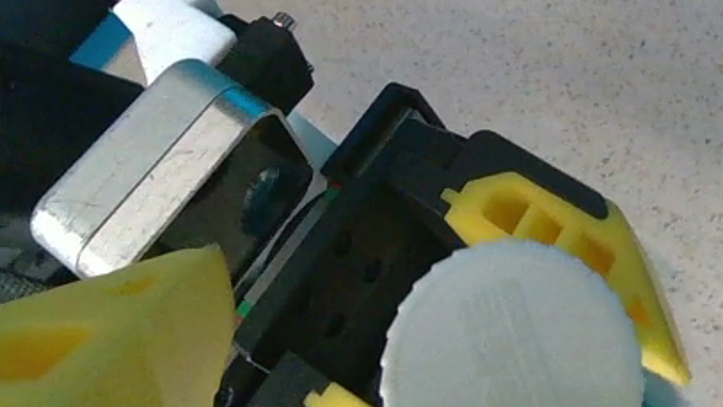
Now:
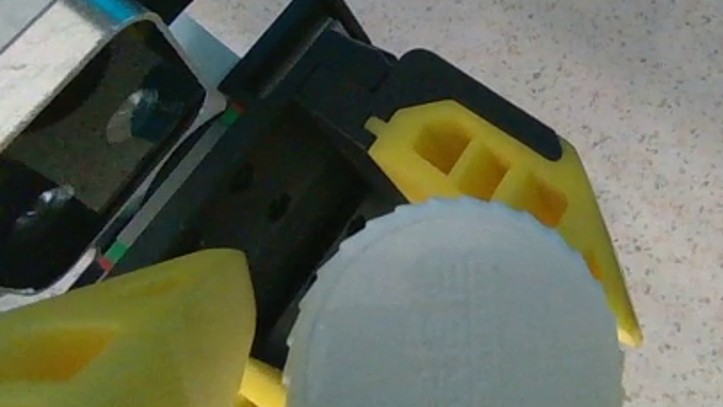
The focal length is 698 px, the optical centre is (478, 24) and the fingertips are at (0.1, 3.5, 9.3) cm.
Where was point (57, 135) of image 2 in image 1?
[208, 205]
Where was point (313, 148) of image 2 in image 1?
[399, 217]
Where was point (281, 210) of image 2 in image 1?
[375, 273]
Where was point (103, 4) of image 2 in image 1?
[243, 104]
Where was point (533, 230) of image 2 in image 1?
[568, 265]
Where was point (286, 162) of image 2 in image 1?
[378, 230]
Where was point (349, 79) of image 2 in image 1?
[426, 158]
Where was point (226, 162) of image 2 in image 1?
[328, 231]
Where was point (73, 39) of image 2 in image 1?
[224, 130]
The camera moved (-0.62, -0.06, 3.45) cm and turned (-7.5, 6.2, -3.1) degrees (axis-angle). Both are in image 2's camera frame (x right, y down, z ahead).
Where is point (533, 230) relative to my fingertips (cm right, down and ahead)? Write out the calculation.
In image 1: (568, 265)
Lens distortion: small
With the camera's turn undone = (568, 265) rotated by (7.5, -6.2, 3.1) degrees = (480, 168)
Parallax in y = 168 - 230 = -62 px
Pixels from centre = 168 - 24 = 144 px
Depth = (focal length * move down - pixels from centre * move ahead) / parallax = (698 * (-0.06) - 144 * 3.45) / (-62) = (-41.88 - 496.8) / (-62) = -538.68 / (-62) = 8.7 cm
Right of the camera = (x - centre x) * depth / focal length = (533 - 478) * 8.7 / 698 = 0.7 cm
Down from the camera = (y - centre y) * depth / focal length = (230 - 24) * 8.7 / 698 = 2.6 cm
From the fingertips = (right, down, depth) - fingertips = (0.7, 2.6, 8.7) - (0.1, 3.5, 9.3) = (0.6, -0.9, -0.6) cm
Between the fingers? maybe
